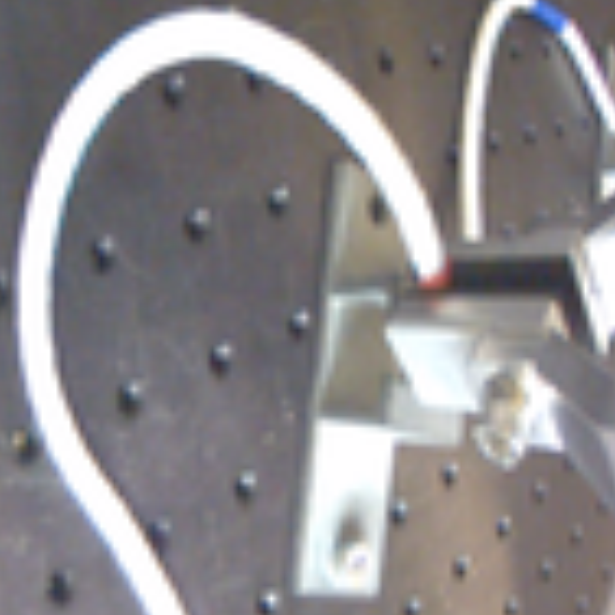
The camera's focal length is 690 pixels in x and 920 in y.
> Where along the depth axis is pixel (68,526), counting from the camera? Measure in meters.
Approximately 0.141 m.
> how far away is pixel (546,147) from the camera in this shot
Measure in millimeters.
Depth: 266 mm.
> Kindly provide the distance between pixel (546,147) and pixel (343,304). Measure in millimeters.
Best guess: 127 mm.
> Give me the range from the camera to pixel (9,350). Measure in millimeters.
I'd say 135 mm.
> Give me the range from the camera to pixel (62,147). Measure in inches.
Roughly 4.6 in.
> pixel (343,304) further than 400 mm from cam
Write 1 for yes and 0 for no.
0
